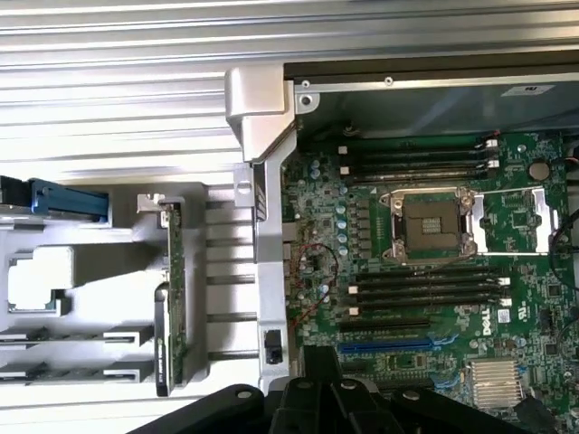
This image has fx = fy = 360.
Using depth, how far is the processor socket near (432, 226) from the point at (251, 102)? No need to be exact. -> 24 centimeters
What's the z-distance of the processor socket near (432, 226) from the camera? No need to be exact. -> 36 centimeters
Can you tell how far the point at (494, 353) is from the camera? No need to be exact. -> 36 centimeters
